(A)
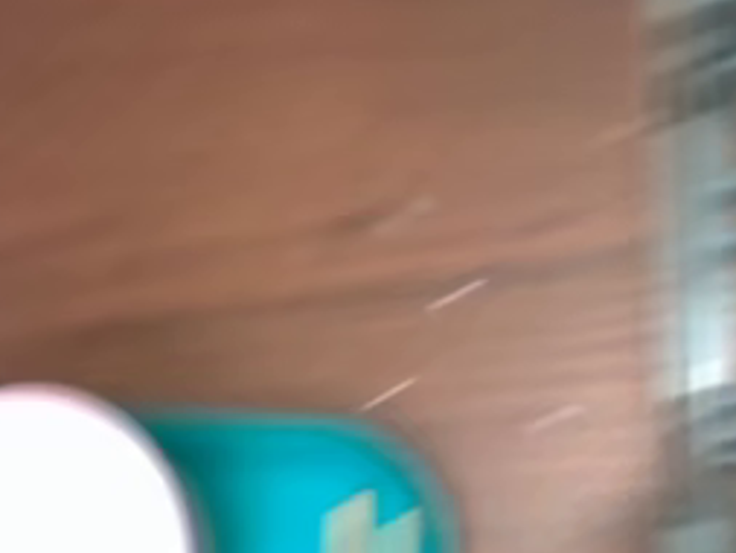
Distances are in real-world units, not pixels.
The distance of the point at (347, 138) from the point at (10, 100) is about 0.143 metres.
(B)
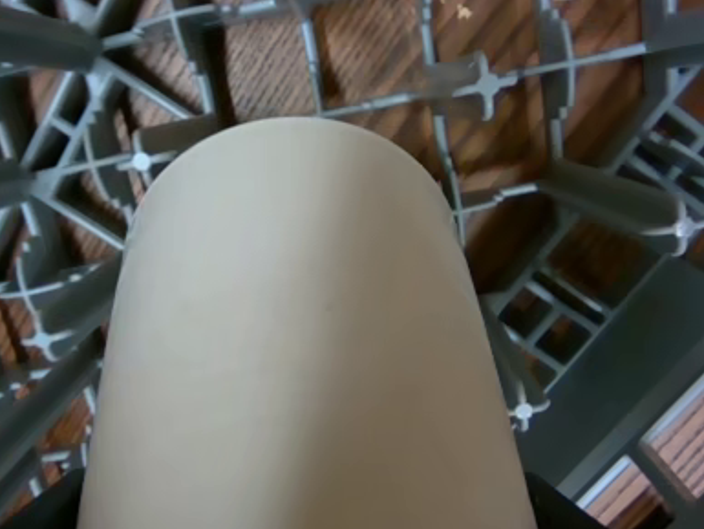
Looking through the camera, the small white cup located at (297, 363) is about 0.071 metres away.
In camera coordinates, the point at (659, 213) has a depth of 0.156 metres.
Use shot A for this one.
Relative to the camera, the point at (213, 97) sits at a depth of 0.384 metres.
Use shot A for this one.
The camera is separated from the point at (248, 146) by 0.375 metres.
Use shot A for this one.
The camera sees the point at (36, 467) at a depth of 0.315 metres.
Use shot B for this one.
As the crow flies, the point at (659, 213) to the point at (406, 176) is 0.086 metres.
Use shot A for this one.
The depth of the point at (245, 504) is 0.342 metres.
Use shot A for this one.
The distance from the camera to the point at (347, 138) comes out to 0.364 metres.
